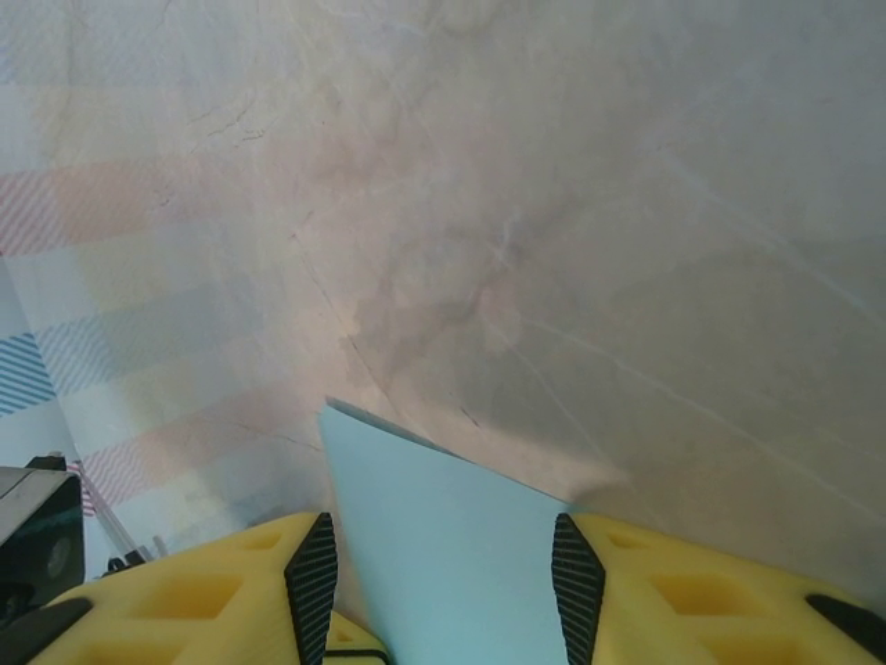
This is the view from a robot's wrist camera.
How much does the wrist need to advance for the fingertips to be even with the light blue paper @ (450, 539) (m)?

0.020

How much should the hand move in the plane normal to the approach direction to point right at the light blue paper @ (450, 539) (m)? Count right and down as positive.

[0.002, 0.021]

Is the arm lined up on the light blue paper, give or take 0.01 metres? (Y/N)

N

